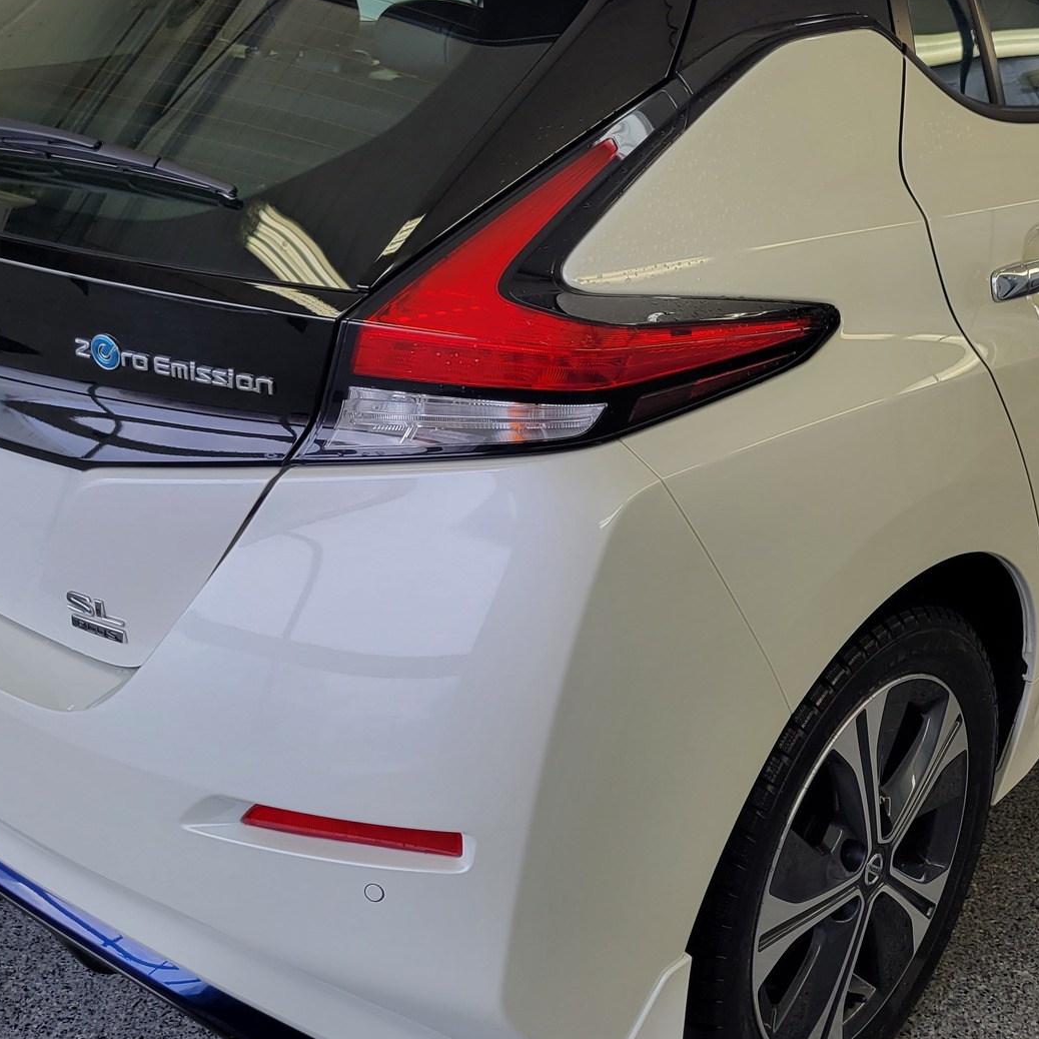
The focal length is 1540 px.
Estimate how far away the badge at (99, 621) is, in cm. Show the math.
Endpoints: (67, 592), (126, 641)
Physical size: about 7.3 cm
Size in the image = sqrt((126 - 67)^2 + (641 - 592)^2) = 77 px
Distance from the camera = focal length * physical size / size in the image = 1540 * 7.3 / 77 = 146.0 cm
